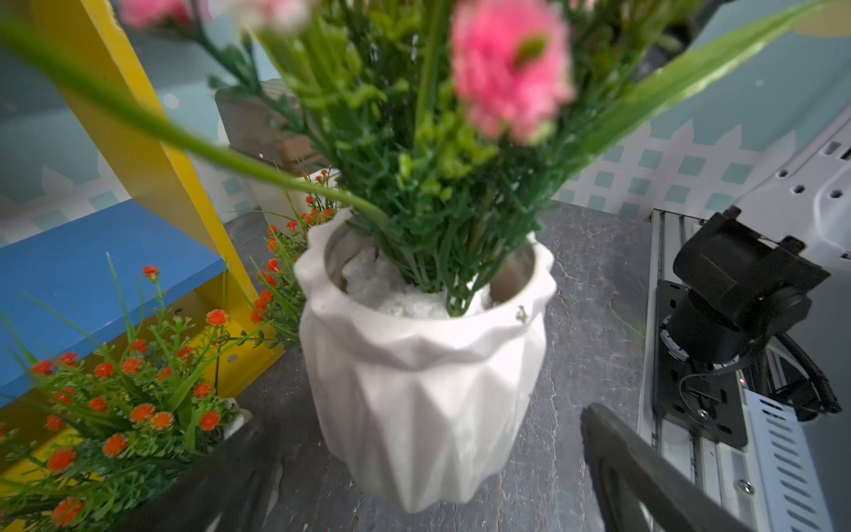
Operator: What is the two-direction offset between the gripper axis and the pink-flowered plant located at (x=423, y=392)? Report lengths in centimetres. Number only. Count right and down as positive.
Robot: (-0.2, -2.8)
Operator: Quick one: depth of the pink-flowered plant located at (x=423, y=392)? Report lengths in centimetres. Number only.
Robot: 7.2
